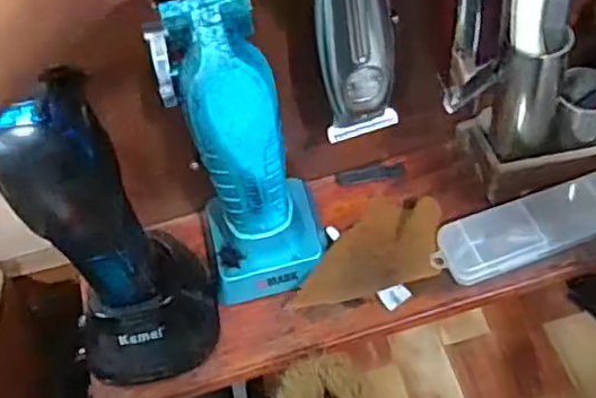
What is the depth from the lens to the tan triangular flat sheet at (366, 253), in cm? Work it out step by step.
Edges: (291, 304), (435, 255)
Physical size across the view ~ 9.3 cm
Apparent size = sqrt((435 - 291)**2 + (304 - 255)**2) = 152 px
Focal length ~ 690 px
Distance from the camera = focal length * physical size / apparent size = 690 * 9.3 / 152 = 42.2 cm
